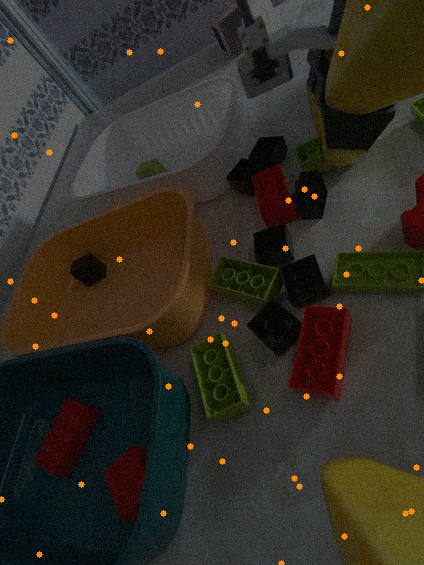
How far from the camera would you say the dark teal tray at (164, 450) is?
Maybe 23.4 cm.
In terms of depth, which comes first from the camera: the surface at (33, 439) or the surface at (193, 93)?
It's the surface at (33, 439).
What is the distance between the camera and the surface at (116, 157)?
53.6 cm or so.
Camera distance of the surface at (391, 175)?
It's roughly 31.4 cm from the lens.
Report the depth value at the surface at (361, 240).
Looks like 29.7 cm.
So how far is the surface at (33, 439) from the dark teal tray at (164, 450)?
Approximately 21.1 cm.
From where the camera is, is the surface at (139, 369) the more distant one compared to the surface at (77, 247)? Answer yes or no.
no
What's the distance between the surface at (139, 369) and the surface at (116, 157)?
Just about 36.1 cm.
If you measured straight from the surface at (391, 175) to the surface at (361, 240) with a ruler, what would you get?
They're about 7.3 cm apart.
